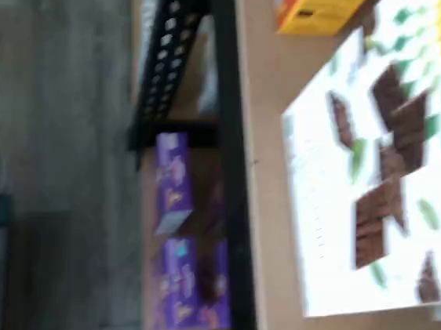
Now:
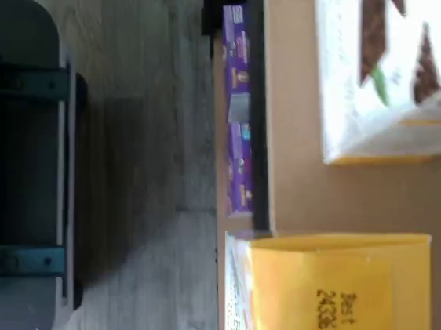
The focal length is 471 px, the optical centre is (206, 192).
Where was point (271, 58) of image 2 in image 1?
[257, 224]
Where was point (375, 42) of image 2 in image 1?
[372, 242]
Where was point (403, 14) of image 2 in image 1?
[404, 235]
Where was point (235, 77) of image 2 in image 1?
[170, 197]
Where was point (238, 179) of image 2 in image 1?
[174, 297]
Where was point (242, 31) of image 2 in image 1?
[178, 155]
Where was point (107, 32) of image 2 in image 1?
[32, 146]
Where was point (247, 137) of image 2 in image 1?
[182, 255]
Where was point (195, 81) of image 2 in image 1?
[120, 195]
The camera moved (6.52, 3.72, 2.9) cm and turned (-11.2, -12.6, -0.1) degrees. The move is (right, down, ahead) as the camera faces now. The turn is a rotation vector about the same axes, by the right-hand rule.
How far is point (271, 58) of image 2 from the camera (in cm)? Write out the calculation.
Match in image 1: (257, 224)
Lens distortion: small
Without the rotation = (257, 224) rotated by (11.2, 12.6, 0.1) degrees = (367, 131)
Shift in x = 367 - 271 = 96 px
Pixels from centre = 367 - 206 = 161 px
Depth = (focal length * move right - pixels from centre * move ahead) / shift = (471 * 6.52 - 161 * 2.9) / 96 = (3070.92 - 466.9) / 96 = 2604.02 / 96 = 27.1 cm
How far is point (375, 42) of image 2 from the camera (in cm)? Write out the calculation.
Match in image 1: (372, 242)
Lens distortion: small
Without the rotation = (372, 242) rotated by (11.2, 12.6, 0.1) degrees = (500, 150)
Shift in x = 500 - 375 = 125 px
Pixels from centre = 500 - 206 = 294 px
Depth = (focal length * move right - pixels from centre * move ahead) / shift = (471 * 6.52 - 294 * 2.9) / 125 = (3070.92 - 852.6) / 125 = 2218.32 / 125 = 17.7 cm
